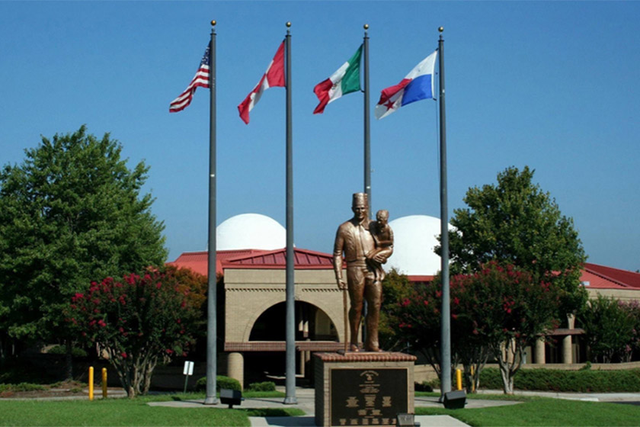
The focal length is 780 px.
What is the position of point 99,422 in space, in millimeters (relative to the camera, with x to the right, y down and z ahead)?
(-4305, 4082, 15188)

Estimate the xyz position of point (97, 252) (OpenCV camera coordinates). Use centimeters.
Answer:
(-1044, 180, 3644)

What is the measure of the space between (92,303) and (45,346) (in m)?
32.3

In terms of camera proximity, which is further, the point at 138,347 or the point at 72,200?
the point at 72,200

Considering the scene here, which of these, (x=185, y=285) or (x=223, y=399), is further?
(x=185, y=285)

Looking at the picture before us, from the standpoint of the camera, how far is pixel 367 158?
20.5m

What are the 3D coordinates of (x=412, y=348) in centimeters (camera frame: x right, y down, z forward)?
(339, 492, 2848)

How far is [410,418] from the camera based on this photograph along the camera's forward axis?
14.5 metres

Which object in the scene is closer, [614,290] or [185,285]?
[185,285]

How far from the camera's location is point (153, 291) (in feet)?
82.1

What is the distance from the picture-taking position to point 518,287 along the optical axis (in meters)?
25.9

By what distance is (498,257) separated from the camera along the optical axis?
40.7m

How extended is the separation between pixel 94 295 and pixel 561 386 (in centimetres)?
2339

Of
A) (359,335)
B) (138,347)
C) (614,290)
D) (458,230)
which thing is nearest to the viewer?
(359,335)

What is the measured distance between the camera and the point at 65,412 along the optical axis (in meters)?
16.5

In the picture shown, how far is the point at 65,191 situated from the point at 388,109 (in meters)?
20.4

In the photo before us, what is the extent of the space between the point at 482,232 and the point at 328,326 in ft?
34.6

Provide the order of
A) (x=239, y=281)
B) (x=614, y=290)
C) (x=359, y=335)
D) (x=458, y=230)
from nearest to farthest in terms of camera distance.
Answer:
1. (x=359, y=335)
2. (x=239, y=281)
3. (x=458, y=230)
4. (x=614, y=290)

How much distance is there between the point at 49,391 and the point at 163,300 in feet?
40.5

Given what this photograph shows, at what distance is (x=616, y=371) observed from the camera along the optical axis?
1533 inches

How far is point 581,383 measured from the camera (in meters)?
37.7

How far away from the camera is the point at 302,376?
142ft

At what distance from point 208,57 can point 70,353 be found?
21.8 m
